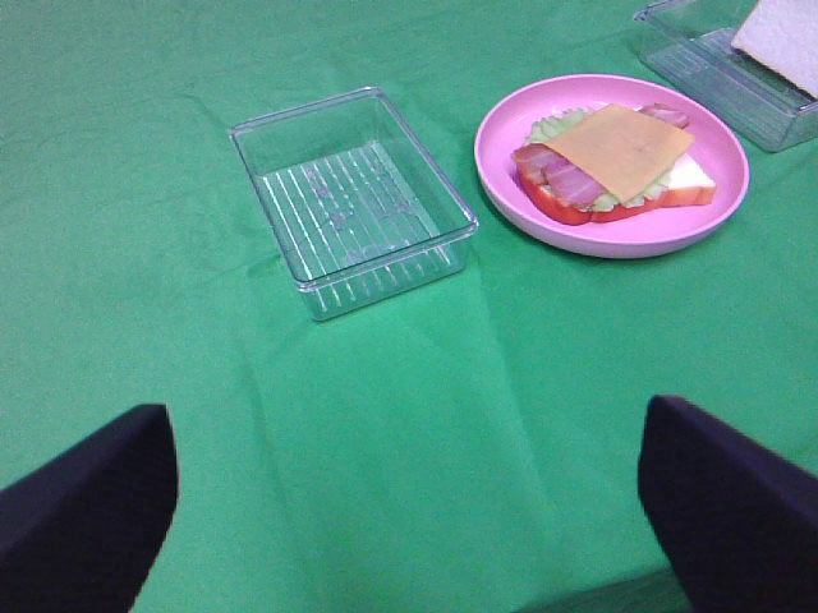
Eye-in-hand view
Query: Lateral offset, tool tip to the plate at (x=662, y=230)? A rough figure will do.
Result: To be in line with the plate at (x=662, y=230), the fingertips should slide 20 centimetres to the right.
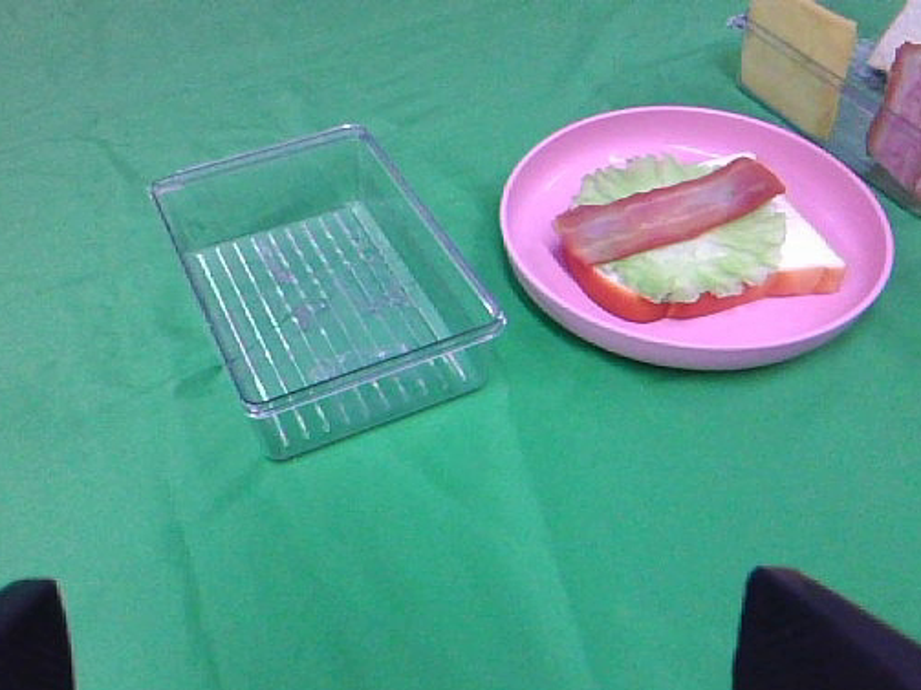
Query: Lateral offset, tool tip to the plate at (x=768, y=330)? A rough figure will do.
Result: To be in line with the plate at (x=768, y=330), the fingertips should slide 20 centimetres to the right.
